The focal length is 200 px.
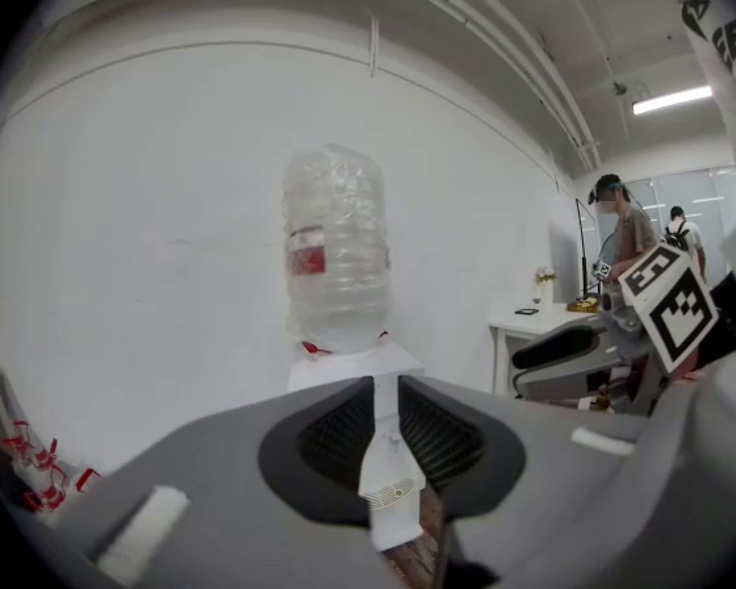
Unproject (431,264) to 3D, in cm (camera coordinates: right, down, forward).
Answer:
(27.2, -12.6, 81.0)

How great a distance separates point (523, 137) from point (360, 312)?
2.368 meters

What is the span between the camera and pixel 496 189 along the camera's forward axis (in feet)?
3.314

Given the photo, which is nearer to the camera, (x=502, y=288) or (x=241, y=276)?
(x=241, y=276)

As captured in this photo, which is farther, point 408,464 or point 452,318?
point 452,318

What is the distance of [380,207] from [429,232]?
1.390ft

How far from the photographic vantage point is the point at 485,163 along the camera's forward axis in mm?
974

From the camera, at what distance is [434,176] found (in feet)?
2.655

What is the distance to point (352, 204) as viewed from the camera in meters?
0.398

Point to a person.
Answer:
(623,232)

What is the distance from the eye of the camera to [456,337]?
88.0cm

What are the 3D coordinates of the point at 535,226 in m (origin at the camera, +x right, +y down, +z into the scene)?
(1.369, -0.546, 1.237)

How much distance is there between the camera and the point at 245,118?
1.617 feet

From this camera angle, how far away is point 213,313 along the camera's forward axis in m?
0.516

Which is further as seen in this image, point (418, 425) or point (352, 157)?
point (352, 157)

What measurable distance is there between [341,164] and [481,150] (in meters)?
1.173

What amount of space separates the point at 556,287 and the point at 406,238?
5.908 feet

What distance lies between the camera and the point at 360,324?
450 mm
